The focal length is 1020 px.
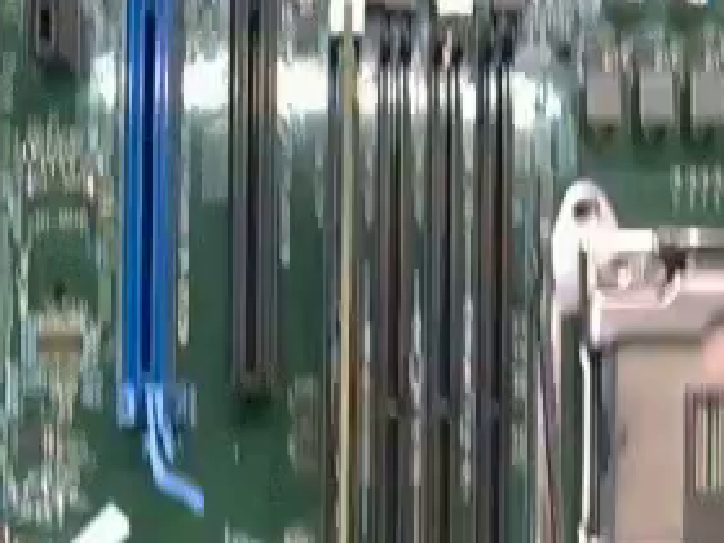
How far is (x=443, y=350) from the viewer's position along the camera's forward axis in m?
0.207

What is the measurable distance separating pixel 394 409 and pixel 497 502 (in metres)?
0.028

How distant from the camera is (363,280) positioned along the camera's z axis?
209 mm

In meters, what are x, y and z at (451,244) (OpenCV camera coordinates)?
(0.018, -0.005, 0.210)

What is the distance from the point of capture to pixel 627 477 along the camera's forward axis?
0.673ft

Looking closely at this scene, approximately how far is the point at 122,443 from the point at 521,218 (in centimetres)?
9.4

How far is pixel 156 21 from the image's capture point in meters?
0.208

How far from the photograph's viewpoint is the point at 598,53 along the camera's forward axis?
0.217 metres

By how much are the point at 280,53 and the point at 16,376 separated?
0.282ft

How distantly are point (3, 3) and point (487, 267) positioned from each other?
11.4 cm

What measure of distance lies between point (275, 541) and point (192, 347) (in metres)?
0.043

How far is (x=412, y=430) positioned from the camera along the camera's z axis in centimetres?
20.5

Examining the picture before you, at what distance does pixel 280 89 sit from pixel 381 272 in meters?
0.043

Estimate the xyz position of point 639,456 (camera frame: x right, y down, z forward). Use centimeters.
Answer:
(5.6, 3.8, 20.6)

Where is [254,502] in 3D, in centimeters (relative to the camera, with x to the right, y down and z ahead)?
(-2.2, 4.8, 20.5)

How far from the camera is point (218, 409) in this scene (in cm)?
20.7

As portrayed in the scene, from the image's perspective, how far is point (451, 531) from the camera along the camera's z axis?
0.203 metres

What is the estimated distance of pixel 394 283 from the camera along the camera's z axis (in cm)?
20.8
